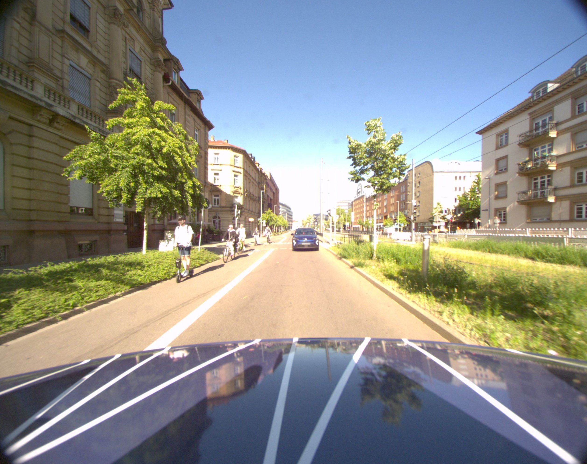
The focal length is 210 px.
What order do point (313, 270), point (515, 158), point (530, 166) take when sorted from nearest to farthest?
point (313, 270) → point (530, 166) → point (515, 158)

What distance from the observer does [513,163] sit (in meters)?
24.7

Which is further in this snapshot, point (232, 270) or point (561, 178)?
point (561, 178)

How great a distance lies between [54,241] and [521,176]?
38.7 meters

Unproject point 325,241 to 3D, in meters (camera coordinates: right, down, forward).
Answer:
(3.77, 1.06, 24.84)

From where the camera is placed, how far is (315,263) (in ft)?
32.8

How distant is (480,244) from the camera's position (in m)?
14.7

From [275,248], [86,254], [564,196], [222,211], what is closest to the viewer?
[86,254]

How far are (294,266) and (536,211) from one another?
2931cm

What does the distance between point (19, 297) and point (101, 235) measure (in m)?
9.15

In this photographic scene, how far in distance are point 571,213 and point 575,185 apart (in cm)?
256

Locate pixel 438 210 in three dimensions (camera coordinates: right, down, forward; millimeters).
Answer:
(35725, -5261, 51962)

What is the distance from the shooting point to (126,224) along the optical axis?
1390 cm

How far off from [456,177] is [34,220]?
6972 cm

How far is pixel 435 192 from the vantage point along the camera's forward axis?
52.0 meters

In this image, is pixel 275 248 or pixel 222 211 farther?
pixel 222 211

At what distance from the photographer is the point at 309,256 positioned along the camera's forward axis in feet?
39.2

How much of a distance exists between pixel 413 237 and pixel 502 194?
14282 millimetres

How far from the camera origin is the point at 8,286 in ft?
16.8

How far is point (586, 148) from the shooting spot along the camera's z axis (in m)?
18.2

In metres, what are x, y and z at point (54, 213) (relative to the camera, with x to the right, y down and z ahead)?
(-10.32, -0.79, 9.29)

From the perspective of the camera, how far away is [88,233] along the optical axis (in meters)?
11.0

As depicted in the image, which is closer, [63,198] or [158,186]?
[158,186]
